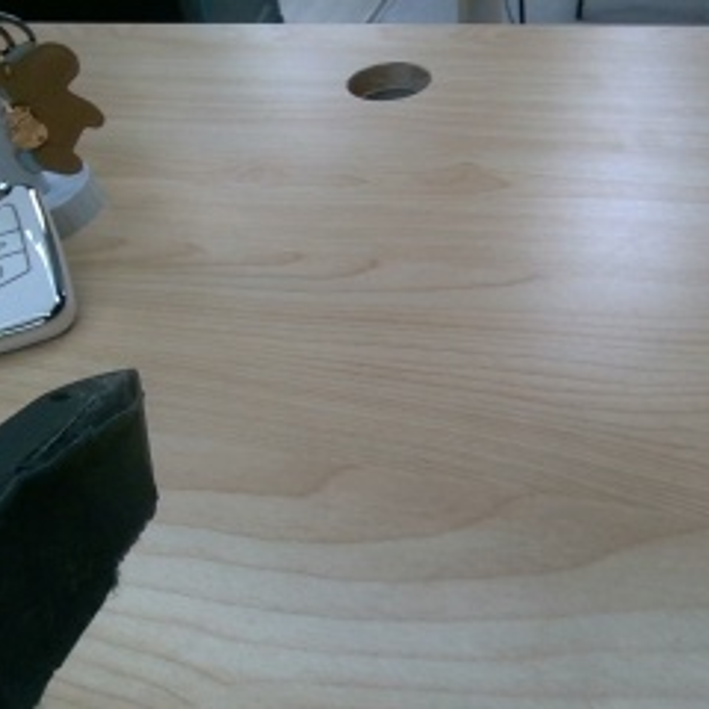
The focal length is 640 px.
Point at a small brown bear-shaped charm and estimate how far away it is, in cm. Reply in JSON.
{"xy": [33, 78], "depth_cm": 26.5}
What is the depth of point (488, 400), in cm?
21.0
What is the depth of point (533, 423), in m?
0.202
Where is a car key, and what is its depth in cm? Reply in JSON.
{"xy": [16, 302], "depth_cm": 23.6}
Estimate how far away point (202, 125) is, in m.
0.355
